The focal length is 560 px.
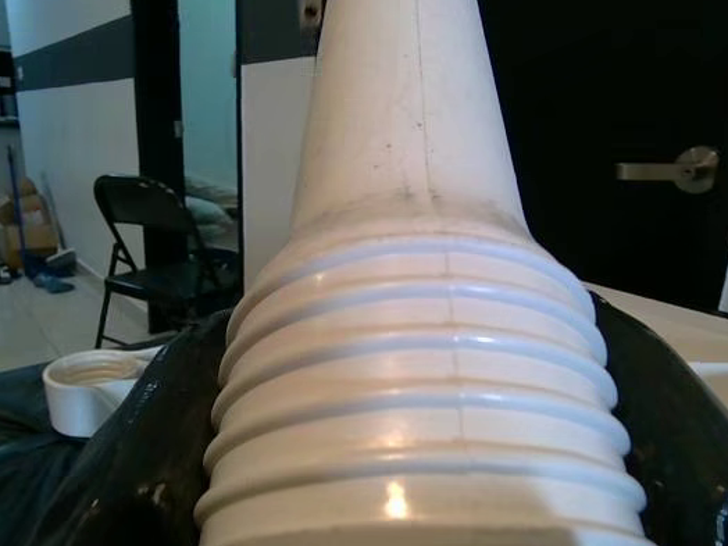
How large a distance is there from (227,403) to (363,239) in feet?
0.079

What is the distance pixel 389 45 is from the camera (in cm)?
8.0

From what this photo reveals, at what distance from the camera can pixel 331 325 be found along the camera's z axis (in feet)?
0.193

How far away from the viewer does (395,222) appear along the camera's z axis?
6.3cm

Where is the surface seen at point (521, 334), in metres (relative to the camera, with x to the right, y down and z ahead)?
(0.017, 0.006, 0.059)

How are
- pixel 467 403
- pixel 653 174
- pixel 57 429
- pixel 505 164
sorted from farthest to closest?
1. pixel 653 174
2. pixel 57 429
3. pixel 505 164
4. pixel 467 403

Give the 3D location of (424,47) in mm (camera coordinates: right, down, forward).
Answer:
(9, -32, 80)

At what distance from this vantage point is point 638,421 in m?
0.066

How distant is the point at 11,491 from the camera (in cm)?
28.0

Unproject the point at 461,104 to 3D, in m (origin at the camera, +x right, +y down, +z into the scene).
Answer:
(0.013, -0.023, 0.077)

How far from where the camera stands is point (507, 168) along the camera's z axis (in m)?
0.077

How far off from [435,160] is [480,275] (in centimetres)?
1.8

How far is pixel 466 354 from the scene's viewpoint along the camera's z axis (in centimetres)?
5.7

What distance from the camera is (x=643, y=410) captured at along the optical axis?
6.6cm

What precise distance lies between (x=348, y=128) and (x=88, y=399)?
0.999 feet

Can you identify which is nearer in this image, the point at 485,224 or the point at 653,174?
the point at 485,224

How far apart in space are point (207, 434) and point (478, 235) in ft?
0.125

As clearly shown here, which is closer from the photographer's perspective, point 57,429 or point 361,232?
point 361,232

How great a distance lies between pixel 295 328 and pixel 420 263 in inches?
0.60

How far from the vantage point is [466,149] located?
73 millimetres

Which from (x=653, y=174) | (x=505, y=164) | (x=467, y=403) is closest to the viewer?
(x=467, y=403)

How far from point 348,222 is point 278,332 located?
0.015 m
